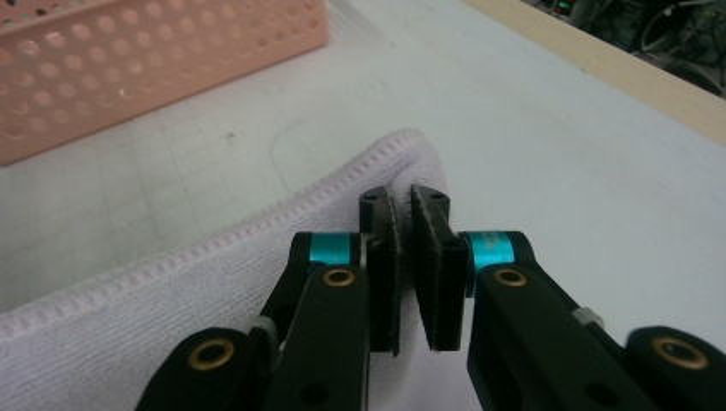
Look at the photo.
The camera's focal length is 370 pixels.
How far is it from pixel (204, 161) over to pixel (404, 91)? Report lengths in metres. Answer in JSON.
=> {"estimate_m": 0.151}
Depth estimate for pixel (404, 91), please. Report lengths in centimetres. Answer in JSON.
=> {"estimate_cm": 27.7}
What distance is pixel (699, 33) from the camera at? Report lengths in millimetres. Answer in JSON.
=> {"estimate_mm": 1138}
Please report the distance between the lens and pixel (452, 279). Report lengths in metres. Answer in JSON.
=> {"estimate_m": 0.078}
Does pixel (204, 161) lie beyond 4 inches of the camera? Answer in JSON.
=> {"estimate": true}
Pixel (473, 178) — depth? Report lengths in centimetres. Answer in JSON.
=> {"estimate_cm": 22.1}
